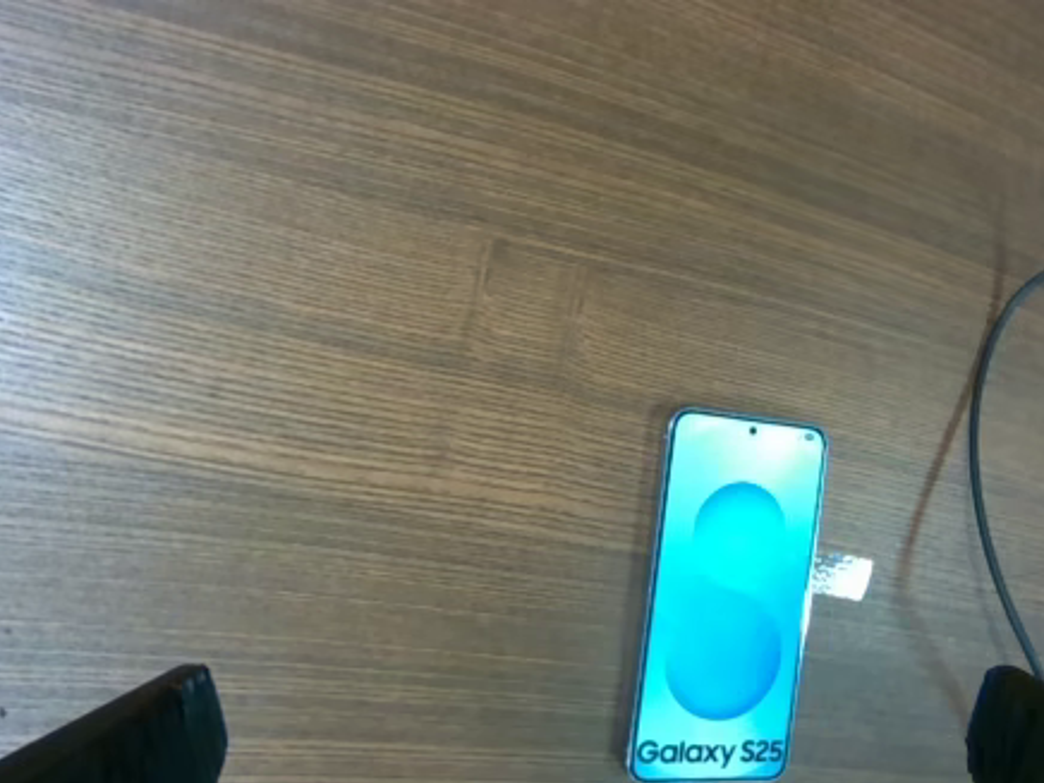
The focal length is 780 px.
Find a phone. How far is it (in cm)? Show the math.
Pixel: (743, 468)
Edges: (706, 782), (752, 416)
Apparent size = √((752 - 706)² + (782 - 416)²) = 369 px
Real size ≈ 14.7 cm
Distance from the camera = focal length · real size / apparent size = 780 · 14.7 / 369 = 31.1 cm
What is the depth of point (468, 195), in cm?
28.0
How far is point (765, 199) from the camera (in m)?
0.32
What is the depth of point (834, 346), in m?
0.33
